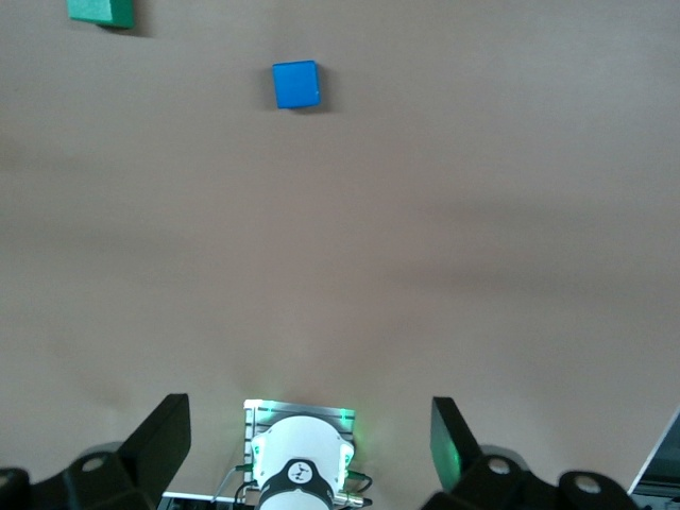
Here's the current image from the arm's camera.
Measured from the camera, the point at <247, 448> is 762 mm away.
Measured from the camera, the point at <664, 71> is 514 mm away.
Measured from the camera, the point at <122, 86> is 525 mm away.
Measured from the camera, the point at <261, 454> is 701 mm away.
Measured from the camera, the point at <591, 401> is 718 mm away.
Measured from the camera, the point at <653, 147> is 550 mm away.
